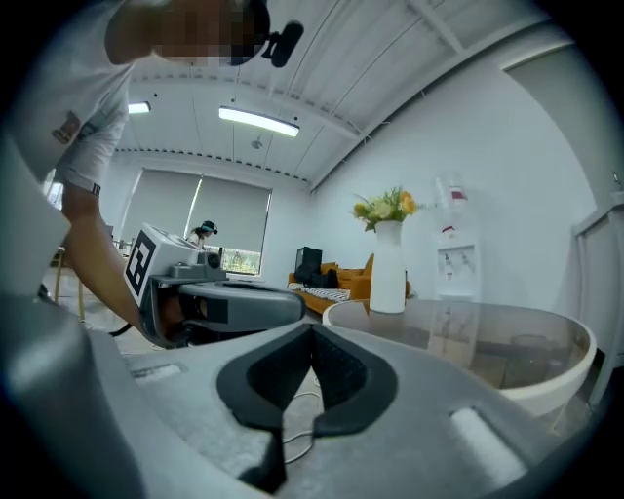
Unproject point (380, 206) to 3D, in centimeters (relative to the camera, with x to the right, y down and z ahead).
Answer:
(18.6, -11.8, 37.7)

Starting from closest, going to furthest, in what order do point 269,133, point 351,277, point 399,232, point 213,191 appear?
point 399,232, point 351,277, point 269,133, point 213,191

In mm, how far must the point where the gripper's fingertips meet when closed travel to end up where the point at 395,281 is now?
323

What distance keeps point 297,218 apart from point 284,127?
211.5 cm

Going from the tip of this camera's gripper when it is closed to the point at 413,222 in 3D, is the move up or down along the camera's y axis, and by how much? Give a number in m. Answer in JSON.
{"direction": "up", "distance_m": 0.318}

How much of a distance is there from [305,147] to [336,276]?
252.6 cm

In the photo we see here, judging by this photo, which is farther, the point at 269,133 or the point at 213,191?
the point at 213,191

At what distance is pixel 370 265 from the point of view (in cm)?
160.5

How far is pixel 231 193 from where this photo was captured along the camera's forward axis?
3076 mm

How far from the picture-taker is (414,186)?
4.290 feet

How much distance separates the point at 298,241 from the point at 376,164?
7.686 ft

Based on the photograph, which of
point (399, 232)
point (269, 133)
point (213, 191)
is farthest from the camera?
point (213, 191)

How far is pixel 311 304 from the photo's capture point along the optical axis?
1592 mm

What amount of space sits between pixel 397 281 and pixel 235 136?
3420 mm

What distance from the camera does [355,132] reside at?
6.518 ft

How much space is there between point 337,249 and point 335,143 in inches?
79.62

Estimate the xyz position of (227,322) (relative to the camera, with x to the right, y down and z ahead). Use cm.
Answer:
(-6.7, 5.8, 9.9)

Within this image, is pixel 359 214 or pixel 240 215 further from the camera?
pixel 240 215

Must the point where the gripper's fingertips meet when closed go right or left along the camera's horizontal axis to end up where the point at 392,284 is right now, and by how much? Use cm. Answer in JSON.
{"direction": "right", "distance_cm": 20.9}

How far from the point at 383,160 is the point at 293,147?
5.880 feet

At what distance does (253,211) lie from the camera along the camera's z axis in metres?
3.255

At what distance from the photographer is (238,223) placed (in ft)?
10.147

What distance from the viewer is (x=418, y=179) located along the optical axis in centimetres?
126.7

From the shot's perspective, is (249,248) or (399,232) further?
(249,248)

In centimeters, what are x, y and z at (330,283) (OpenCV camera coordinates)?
(19.5, 40.1, 168.3)

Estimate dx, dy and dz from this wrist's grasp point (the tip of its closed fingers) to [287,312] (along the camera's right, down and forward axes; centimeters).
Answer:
(-1.4, -0.3, 0.3)

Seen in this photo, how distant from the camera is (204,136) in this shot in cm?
210.7
